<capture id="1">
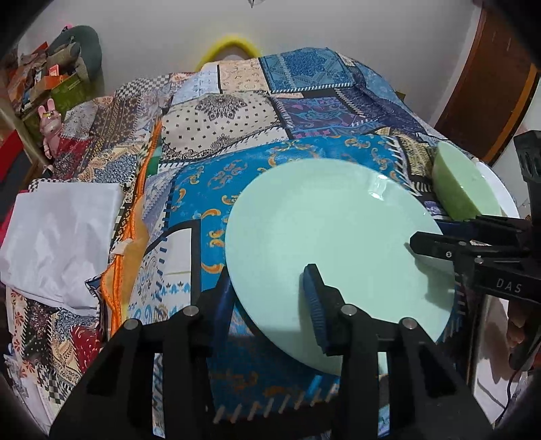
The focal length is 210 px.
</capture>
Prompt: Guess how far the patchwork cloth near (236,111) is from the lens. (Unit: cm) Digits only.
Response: 36.9

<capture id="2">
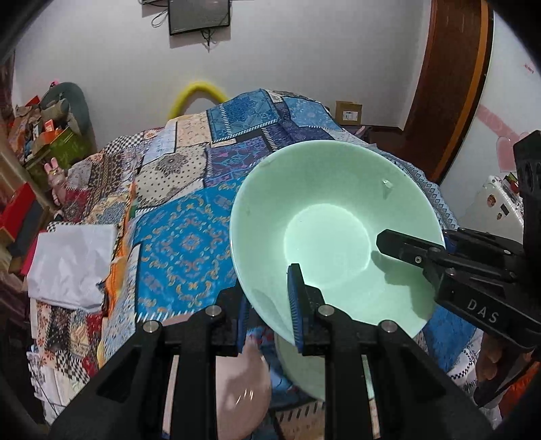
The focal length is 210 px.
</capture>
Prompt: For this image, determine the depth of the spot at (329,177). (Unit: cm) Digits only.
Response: 15.2

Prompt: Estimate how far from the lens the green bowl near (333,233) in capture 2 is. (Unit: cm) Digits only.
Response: 15.4

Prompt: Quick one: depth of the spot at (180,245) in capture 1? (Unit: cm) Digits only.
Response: 14.2

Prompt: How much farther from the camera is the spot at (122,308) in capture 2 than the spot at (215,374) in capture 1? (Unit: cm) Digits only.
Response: 14.7

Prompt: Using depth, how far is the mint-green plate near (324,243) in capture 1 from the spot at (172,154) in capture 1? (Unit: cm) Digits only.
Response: 31.9

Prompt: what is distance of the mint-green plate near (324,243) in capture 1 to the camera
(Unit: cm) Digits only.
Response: 14.1

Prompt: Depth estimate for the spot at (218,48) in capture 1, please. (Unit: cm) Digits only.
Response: 94.0

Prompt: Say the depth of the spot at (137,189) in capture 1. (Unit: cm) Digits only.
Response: 30.4

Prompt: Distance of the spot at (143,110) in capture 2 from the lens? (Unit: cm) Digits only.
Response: 117.6

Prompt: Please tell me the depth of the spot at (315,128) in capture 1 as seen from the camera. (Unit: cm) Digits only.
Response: 29.6

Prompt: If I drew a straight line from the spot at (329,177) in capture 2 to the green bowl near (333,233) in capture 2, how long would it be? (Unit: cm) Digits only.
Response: 4.3

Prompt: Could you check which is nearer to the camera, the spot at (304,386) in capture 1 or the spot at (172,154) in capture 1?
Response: spot at (304,386) in capture 1

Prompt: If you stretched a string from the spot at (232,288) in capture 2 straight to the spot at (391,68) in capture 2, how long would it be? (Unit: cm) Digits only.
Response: 229.4

